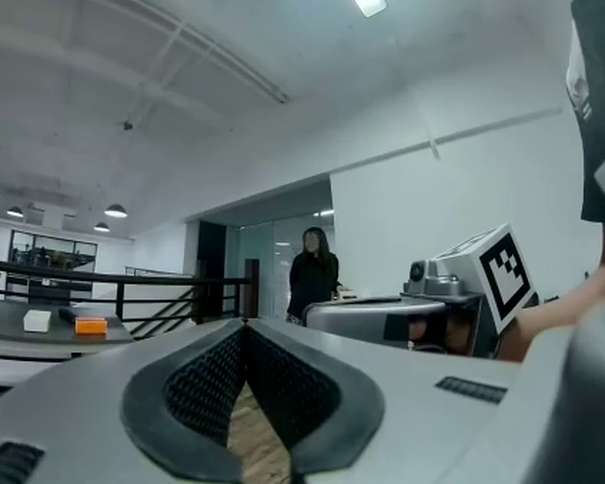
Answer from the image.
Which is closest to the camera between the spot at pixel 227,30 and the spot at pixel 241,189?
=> the spot at pixel 227,30
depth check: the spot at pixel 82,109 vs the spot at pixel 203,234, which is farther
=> the spot at pixel 203,234
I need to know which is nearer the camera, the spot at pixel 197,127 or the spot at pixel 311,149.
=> the spot at pixel 311,149
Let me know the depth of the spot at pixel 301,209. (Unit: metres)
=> 4.13 m
